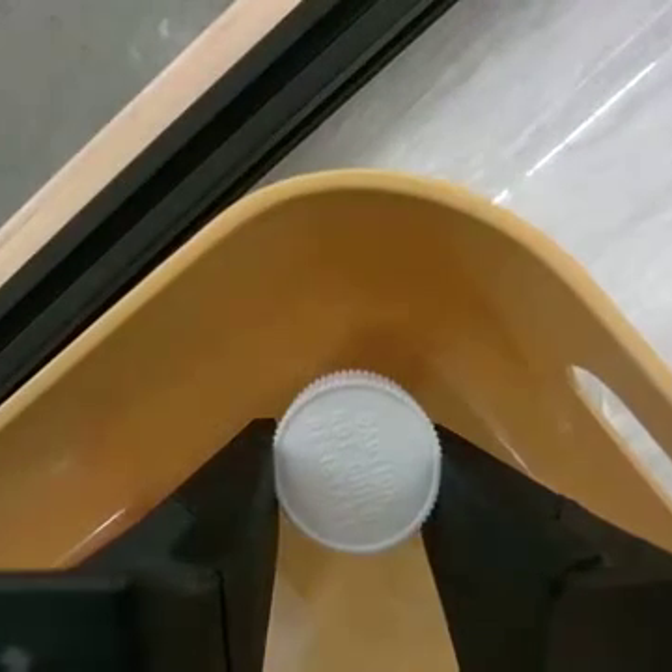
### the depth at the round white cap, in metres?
0.089

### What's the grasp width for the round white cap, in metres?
0.025

